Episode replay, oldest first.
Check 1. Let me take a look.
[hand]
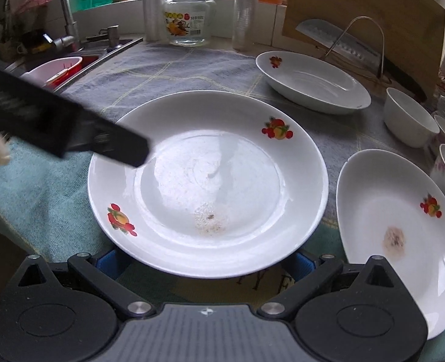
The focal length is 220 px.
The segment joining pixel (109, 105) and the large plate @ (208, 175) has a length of 17.4 centimetres.
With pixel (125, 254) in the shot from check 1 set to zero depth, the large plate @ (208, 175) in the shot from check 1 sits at 6.8 centimetres.
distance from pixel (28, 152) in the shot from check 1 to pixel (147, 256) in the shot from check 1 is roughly 21.9 centimetres
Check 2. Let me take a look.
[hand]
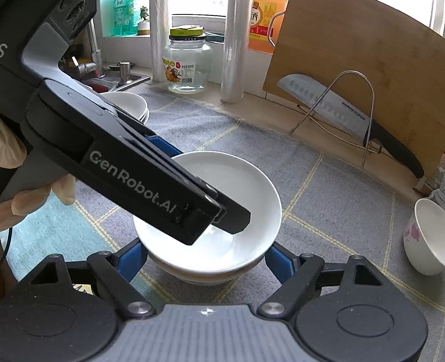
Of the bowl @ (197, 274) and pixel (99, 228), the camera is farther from pixel (99, 228).
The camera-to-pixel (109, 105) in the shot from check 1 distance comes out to 25.1 centimetres.
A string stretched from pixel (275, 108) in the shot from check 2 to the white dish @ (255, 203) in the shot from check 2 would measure 34.7 centimetres.
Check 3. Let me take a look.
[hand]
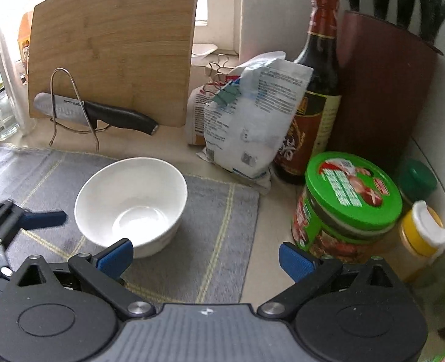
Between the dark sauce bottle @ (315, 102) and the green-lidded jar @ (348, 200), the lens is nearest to the green-lidded jar.
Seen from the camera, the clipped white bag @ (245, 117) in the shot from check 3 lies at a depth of 25.0 centimetres.
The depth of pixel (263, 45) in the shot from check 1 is 45.6 centimetres.
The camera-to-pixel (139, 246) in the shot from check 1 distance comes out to 12.3 centimetres.
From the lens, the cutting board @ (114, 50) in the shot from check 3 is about 25.7 centimetres away.
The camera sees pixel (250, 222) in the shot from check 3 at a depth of 24.4 centimetres.
